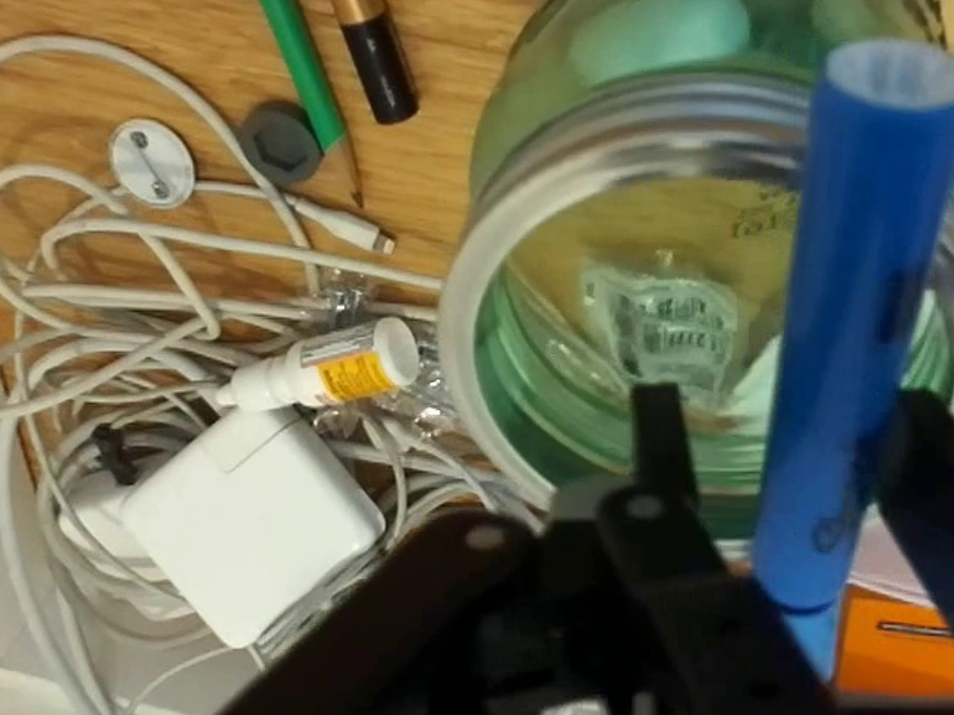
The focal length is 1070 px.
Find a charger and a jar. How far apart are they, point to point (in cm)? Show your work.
Charger: pixel (249, 517), depth ≈ 39.8 cm
Jar: pixel (607, 110), depth ≈ 15.6 cm
Gap across the image ≈ 16.3 cm
Depth gap = 39.8 − 15.6 = 24.2 cm
Straight-line distance = √(gap across the image² + depth gap²) = √(16.3² + 24.2²) = 29.2 cm
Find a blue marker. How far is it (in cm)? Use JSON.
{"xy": [894, 95], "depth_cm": 12.1}
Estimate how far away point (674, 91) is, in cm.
15.4
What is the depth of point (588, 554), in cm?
12.3
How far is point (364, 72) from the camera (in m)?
0.32
